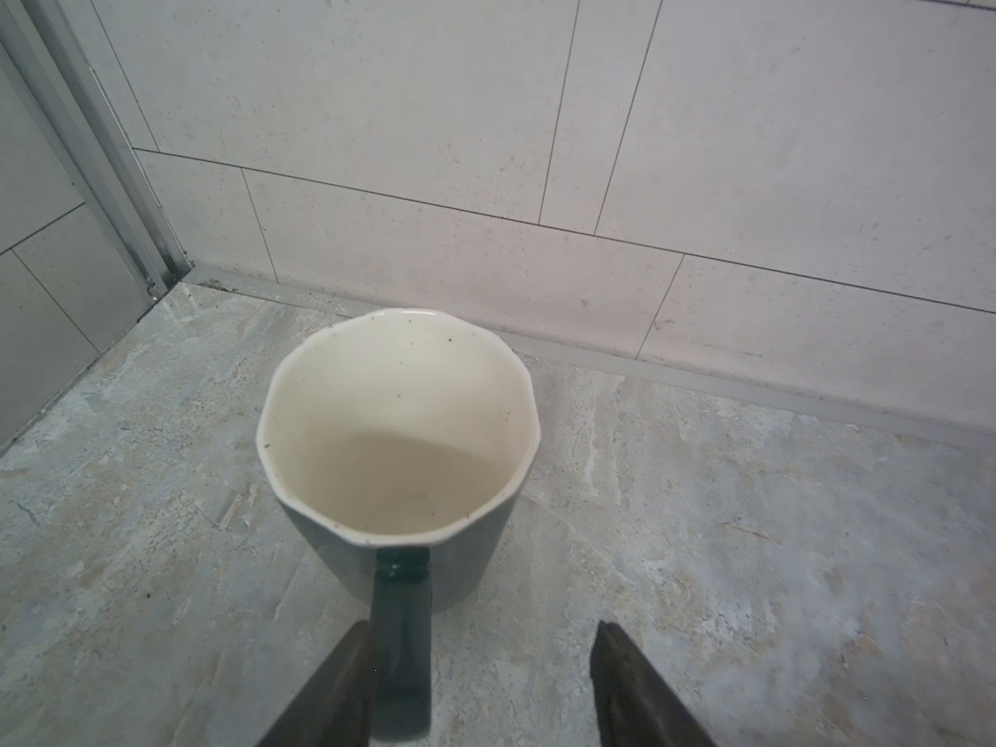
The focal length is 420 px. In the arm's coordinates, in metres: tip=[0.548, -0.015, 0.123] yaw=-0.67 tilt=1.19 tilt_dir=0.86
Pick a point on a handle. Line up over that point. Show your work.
Handle: pixel (406, 644)
Where the gripper would land: (459, 715)
Error right in the picture ≈ -0.017 m
Error up in the picture ≈ 0.002 m
Picture right, in the arm's axes = (cos(yaw), sin(yaw)) = (cos(-0.67), sin(-0.67)) = (0.784, -0.621)
Picture up, in the arm's axes = (-sin(yaw), cos(yaw)) = (0.621, 0.784)
Move = error right · picture right + error up · picture up = -0.017 · (0.784, -0.621) + 0.002 · (0.621, 0.784) = (-0.012, 0.012) m
Goal = tip + move = (0.548, -0.015) + (-0.012, 0.012) = (0.536, -0.003) m
Length of the move = √((-0.012)² + 0.012²) = 0.017 m
Lined up already (within 0.02 m)? 0.017 < 0.02, so yes
